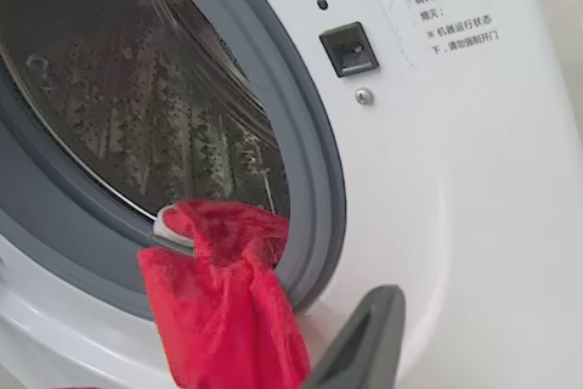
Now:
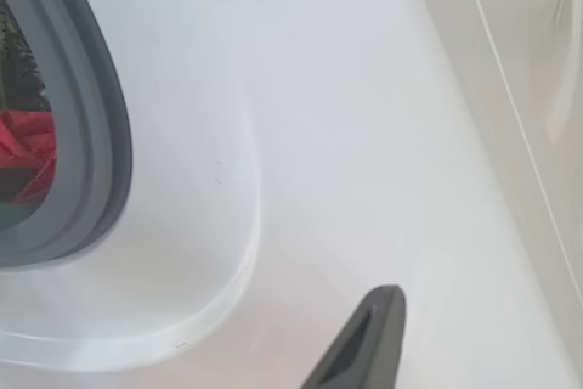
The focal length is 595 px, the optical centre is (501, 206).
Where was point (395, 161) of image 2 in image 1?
[550, 285]
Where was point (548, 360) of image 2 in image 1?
out of view
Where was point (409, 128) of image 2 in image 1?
[566, 264]
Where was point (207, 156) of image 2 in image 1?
[399, 264]
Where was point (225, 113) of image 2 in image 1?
[422, 237]
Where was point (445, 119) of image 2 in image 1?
out of view
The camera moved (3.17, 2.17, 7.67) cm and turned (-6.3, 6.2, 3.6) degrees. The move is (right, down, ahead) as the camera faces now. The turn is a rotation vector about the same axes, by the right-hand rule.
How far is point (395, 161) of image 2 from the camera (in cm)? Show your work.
Same point in image 1: (550, 285)
Lens distortion: small
With the camera's turn undone = (550, 285) rotated by (6.3, -6.2, -3.6) degrees = (488, 218)
Parallax in x = 488 - 395 = 93 px
Pixels from centre = 488 - 501 = -13 px
Depth = (focal length · move right - pixels from centre · move ahead) / parallax = (595 · 3.17 - (-13) · 7.67) / 93 = (1886.15 - (-99.71)) / 93 = 1985.86 / 93 = 21.4 cm
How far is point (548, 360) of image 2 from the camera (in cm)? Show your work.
Same point in image 1: out of view, so can't triangulate
Depth by eye ≈ 28.3 cm
